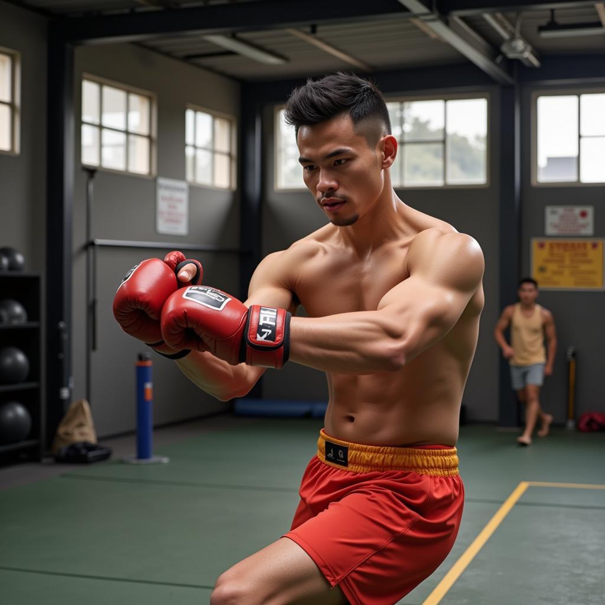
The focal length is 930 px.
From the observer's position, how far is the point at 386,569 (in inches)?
91.7

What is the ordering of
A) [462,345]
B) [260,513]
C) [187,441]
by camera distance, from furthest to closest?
[187,441]
[260,513]
[462,345]

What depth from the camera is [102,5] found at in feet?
27.6

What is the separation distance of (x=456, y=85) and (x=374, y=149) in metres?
8.52

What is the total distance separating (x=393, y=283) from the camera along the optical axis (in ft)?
8.18

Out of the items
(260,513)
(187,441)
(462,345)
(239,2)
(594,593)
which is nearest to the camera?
(462,345)

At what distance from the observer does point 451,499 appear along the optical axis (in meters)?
2.49

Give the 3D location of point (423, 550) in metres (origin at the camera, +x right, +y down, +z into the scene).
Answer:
(0.31, 0.64, 2.41)

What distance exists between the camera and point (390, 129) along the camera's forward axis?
8.13 feet

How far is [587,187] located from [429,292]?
29.3 feet

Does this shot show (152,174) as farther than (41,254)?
Yes

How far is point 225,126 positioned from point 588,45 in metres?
4.33

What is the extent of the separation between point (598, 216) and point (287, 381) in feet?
13.8

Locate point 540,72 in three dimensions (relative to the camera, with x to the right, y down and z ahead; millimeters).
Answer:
(2633, -2548, 10352)

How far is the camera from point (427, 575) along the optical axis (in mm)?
2490

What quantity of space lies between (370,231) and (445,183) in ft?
28.3

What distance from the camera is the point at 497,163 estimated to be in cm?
1077

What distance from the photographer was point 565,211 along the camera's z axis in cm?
1059

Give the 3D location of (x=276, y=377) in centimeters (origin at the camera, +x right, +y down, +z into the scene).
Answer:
(-33, 95, 1185)

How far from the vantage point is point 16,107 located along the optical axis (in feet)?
26.9

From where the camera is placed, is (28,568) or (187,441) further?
(187,441)

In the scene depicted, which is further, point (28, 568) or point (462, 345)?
point (28, 568)

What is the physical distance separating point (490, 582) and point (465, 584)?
12 centimetres
